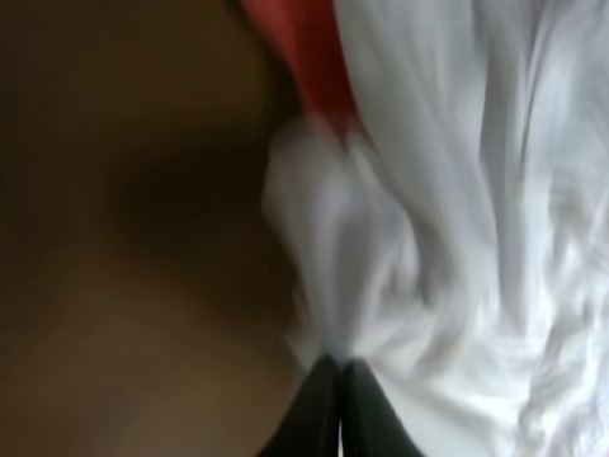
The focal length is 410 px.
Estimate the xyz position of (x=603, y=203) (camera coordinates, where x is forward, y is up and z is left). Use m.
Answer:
(0.217, 0.014, -0.169)

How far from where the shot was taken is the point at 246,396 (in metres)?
0.223

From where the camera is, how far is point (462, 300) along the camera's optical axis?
21.6 centimetres

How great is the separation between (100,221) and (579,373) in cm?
27.8

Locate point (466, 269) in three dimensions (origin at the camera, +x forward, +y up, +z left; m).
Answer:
(0.213, -0.022, -0.087)

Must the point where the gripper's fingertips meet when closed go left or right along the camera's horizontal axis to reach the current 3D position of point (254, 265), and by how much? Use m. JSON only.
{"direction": "left", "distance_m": 0.033}

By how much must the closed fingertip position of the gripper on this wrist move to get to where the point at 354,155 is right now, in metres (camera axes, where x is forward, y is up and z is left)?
(0.111, 0.071, -0.018)

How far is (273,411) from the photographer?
226 mm

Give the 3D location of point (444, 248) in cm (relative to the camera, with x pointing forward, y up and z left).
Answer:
(21.1, -1.0, -7.4)

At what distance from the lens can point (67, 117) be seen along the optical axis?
7.84 inches

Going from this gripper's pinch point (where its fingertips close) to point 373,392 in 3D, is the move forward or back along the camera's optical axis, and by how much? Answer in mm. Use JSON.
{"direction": "back", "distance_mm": 21}

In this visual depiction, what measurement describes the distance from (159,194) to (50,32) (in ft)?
0.279

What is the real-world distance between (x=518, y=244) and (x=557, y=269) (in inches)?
1.21

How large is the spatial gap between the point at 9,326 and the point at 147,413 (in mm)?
80

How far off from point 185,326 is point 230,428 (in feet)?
0.204

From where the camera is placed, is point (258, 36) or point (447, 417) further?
point (447, 417)

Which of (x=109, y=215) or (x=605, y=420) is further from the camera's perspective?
(x=605, y=420)

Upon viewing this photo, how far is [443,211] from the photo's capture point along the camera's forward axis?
0.682 feet

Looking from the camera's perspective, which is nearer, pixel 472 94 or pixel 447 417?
pixel 472 94

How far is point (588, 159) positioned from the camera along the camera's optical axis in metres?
0.213

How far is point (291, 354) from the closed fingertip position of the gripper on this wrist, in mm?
131

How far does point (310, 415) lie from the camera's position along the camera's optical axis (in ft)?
0.216

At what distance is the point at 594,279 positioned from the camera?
0.225m

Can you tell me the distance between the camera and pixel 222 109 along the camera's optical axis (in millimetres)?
200

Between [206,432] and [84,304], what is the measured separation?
9.2cm
